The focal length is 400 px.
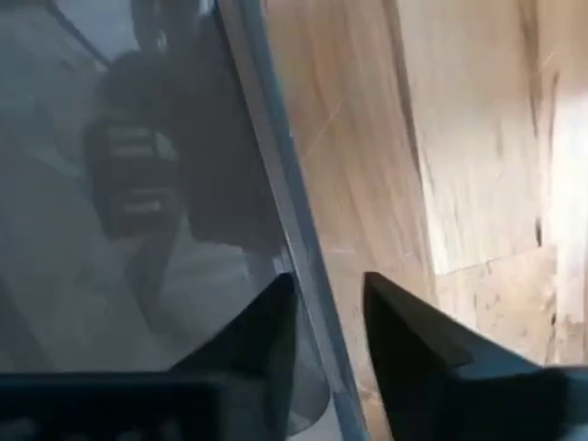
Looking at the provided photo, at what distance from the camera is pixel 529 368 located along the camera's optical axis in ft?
0.196

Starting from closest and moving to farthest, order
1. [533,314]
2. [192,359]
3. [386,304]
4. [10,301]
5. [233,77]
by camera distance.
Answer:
1. [192,359]
2. [386,304]
3. [233,77]
4. [10,301]
5. [533,314]

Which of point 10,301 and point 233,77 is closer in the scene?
point 233,77

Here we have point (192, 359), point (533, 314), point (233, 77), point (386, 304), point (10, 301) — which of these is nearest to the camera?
point (192, 359)

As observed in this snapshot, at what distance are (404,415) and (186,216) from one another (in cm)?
8.5

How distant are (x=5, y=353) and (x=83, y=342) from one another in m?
0.029

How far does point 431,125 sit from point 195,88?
7.2cm

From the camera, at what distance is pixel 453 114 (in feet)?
0.399

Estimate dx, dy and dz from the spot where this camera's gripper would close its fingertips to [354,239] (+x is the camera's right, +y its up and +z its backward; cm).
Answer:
(1.0, 1.3, -2.6)

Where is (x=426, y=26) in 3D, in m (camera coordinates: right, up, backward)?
(0.037, 0.055, -0.111)

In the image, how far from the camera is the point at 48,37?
0.344 ft

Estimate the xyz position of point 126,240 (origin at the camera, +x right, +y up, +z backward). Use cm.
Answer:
(-5.4, -0.7, -12.8)

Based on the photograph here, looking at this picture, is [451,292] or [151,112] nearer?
[151,112]

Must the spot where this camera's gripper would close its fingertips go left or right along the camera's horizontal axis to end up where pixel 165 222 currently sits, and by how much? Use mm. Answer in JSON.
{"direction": "left", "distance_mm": 52}

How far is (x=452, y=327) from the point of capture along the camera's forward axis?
0.238 feet

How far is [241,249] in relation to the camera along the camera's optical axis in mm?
134

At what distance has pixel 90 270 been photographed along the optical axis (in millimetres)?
131

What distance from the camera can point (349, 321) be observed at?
0.148m

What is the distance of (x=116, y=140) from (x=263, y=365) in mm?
87

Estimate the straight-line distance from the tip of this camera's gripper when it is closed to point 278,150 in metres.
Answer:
0.045

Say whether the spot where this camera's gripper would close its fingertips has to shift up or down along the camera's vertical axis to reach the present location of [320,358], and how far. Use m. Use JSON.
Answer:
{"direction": "down", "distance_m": 0.034}

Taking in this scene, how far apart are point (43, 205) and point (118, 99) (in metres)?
0.041

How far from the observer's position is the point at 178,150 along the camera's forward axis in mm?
119

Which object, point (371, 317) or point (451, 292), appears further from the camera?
point (451, 292)

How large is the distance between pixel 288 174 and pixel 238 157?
0.016 m

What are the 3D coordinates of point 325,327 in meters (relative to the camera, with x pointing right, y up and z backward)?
(0.012, -0.040, -0.147)

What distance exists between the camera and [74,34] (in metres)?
0.105
